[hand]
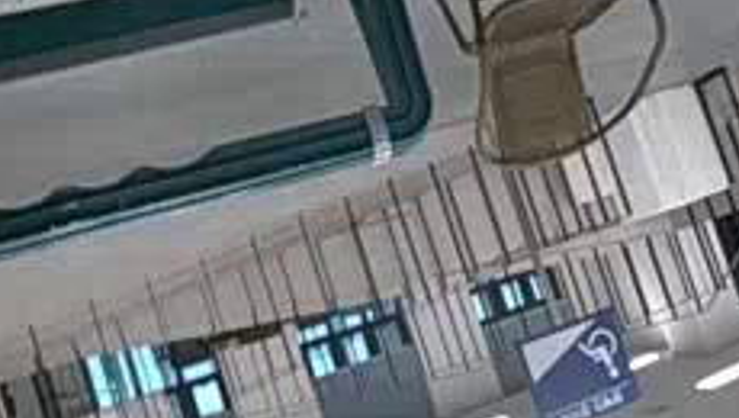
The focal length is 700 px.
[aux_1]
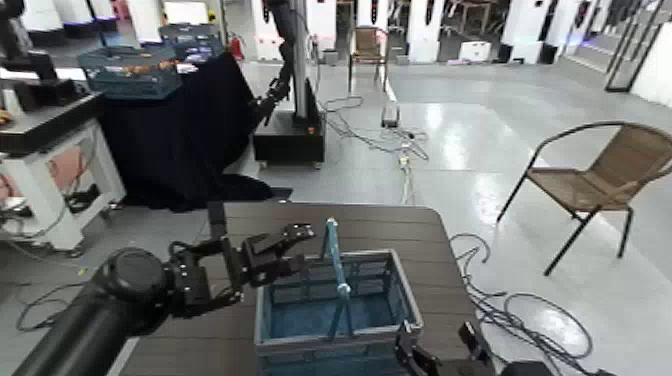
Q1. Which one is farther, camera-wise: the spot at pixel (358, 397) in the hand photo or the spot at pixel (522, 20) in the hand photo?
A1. spot at pixel (358, 397) in the hand photo

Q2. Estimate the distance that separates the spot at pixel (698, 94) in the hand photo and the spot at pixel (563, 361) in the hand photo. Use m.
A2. 2.92

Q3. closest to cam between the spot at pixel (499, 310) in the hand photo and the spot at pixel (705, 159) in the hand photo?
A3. spot at pixel (705, 159) in the hand photo

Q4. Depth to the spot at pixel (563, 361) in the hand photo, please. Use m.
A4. 3.90

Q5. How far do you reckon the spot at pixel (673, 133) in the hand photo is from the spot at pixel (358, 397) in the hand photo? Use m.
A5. 4.59

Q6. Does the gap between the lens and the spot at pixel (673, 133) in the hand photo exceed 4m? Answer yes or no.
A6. yes

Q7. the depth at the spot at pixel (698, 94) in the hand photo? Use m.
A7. 5.54

